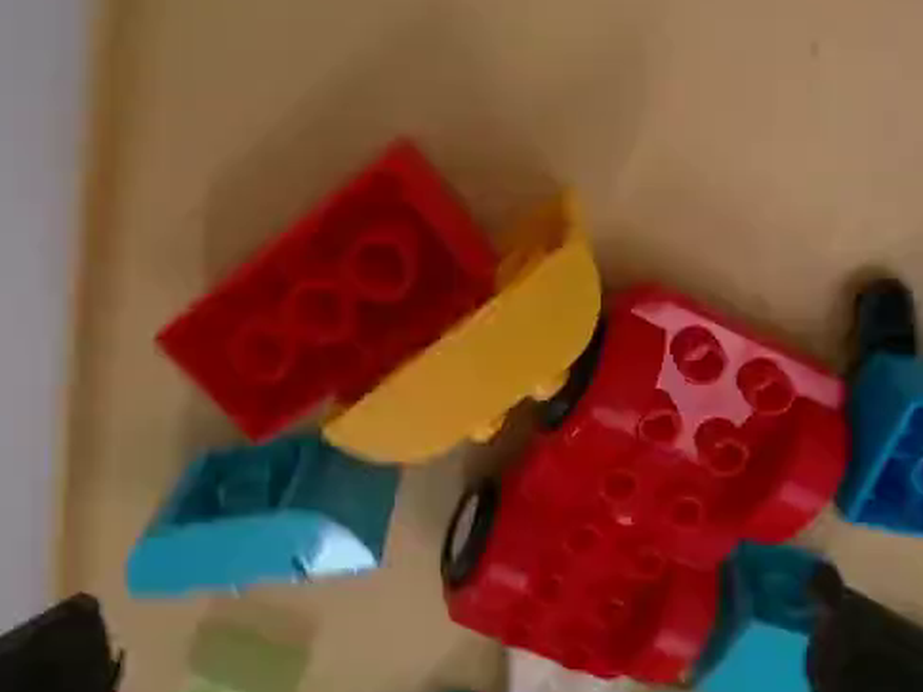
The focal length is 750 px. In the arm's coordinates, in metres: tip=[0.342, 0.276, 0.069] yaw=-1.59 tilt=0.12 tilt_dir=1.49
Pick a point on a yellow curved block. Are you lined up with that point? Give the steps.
Yellow curved block: pixel (481, 346)
Where the gripper would land: (494, 413)
Gap right in the picture ≈ -0.002 m
Gap up in the picture ≈ 0.014 m
Picture right, in the arm's axes = (cos(yaw), sin(yaw)) = (cos(-1.59), sin(-1.59)) = (-0.019, -1.000)
Picture up, in the arm's axes = (-sin(yaw), cos(yaw)) = (1.000, -0.019)
Move = gap right · picture right + gap up · picture up = -0.002 · (-0.019, -1.000) + 0.014 · (1.000, -0.019) = (0.014, 0.002) m
Goal = tip + move = (0.342, 0.276) + (0.014, 0.002) = (0.356, 0.278) m
Distance to move = √(0.014² + 0.002²) = 0.014 m
Lined up (within 0.02 m)? 0.014 < 0.02, so yes
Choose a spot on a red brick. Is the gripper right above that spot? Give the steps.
Red brick: pixel (336, 294)
Where the gripper would land: (494, 413)
Gap right in the picture ≈ -0.031 m
Gap up in the picture ≈ 0.021 m
Picture right, in the arm's axes = (cos(yaw), sin(yaw)) = (cos(-1.59), sin(-1.59)) = (-0.019, -1.000)
Picture up, in the arm's axes = (-sin(yaw), cos(yaw)) = (1.000, -0.019)
Move = gap right · picture right + gap up · picture up = -0.031 · (-0.019, -1.000) + 0.021 · (1.000, -0.019) = (0.022, 0.031) m
Goal = tip + move = (0.342, 0.276) + (0.022, 0.031) = (0.364, 0.307) m
Distance to move = √(0.022² + 0.031²) = 0.038 m
Lined up (within 0.02 m)? 0.038 ≥ 0.02, so no
